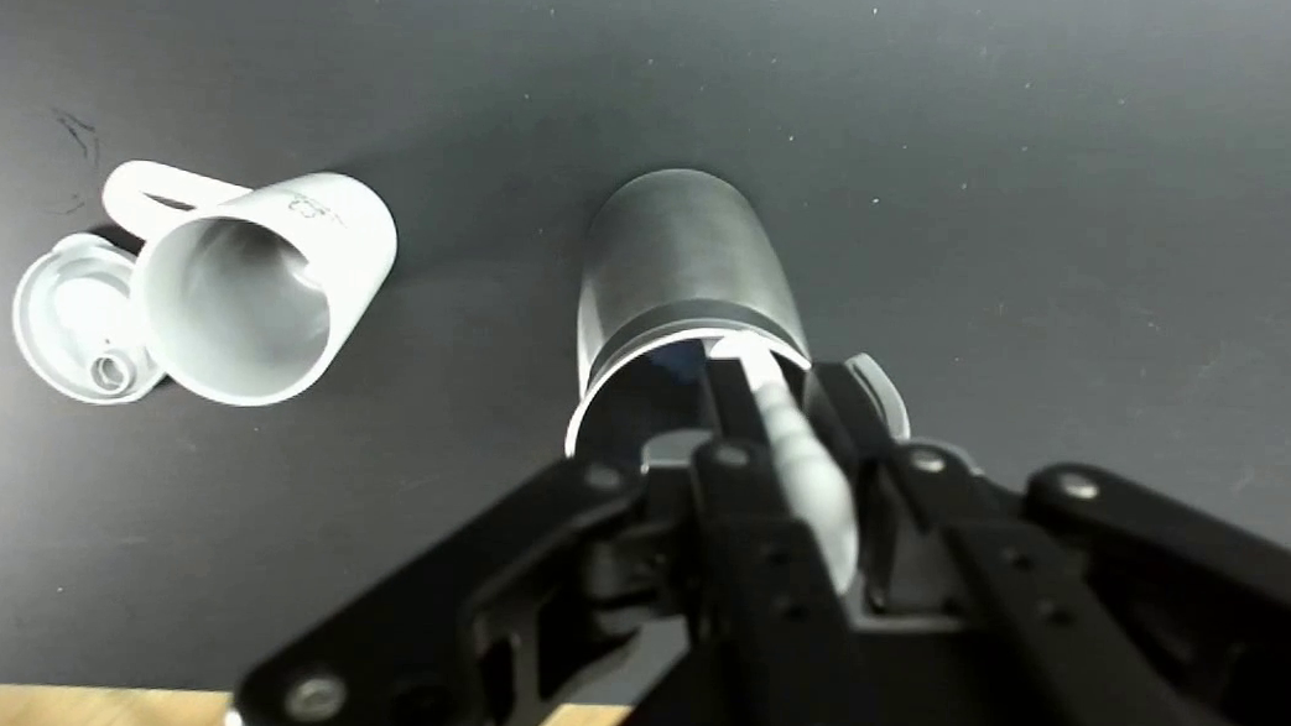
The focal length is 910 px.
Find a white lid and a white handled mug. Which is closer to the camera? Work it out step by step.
White lid: at (74, 327), depth ≈ 49.5 cm
White handled mug: at (261, 271), depth ≈ 44.0 cm
Depths: 44.0 < 49.5
Answer: white handled mug
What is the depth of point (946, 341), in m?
0.50
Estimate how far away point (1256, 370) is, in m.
0.50
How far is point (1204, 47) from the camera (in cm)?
44.5
